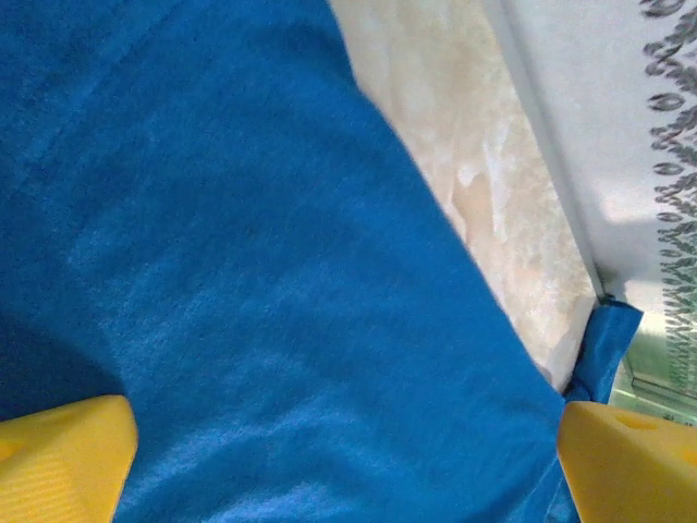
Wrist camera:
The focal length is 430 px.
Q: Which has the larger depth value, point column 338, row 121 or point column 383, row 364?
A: point column 383, row 364
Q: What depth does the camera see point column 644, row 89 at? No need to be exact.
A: 8 inches
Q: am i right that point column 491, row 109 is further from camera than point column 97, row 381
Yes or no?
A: yes
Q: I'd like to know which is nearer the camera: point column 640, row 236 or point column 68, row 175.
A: point column 68, row 175
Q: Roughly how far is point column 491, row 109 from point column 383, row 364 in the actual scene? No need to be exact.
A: 5 inches
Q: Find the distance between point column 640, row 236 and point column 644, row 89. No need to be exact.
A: 6 inches
